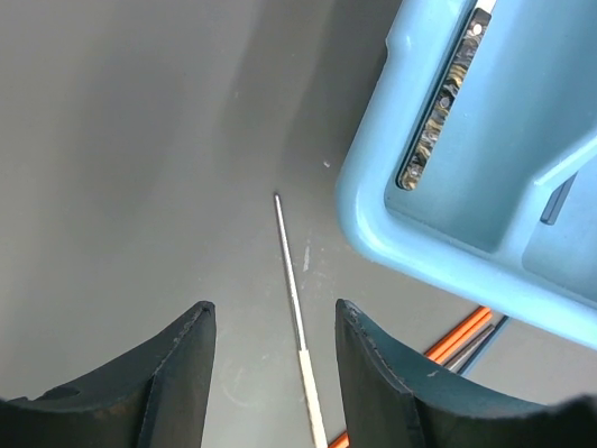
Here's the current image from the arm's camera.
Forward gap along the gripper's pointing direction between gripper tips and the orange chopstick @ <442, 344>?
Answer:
I'd say 3.0 in.
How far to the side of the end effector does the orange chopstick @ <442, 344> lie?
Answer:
Estimate: 4.9 in to the right.
